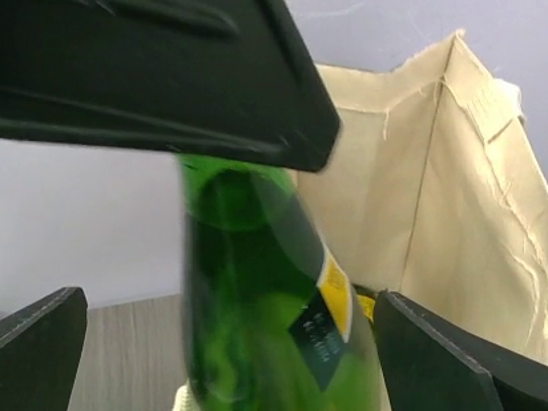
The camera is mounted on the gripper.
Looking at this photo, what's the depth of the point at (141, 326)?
About 57.2 centimetres
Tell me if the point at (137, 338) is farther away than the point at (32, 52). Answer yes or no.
Yes
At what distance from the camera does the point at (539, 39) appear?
About 51.1 centimetres
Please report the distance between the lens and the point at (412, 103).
About 38.9 centimetres
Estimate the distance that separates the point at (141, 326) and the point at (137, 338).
About 1.6 centimetres
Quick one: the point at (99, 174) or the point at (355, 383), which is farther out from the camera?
The point at (99, 174)
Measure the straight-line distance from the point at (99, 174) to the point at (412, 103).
About 30.1 centimetres
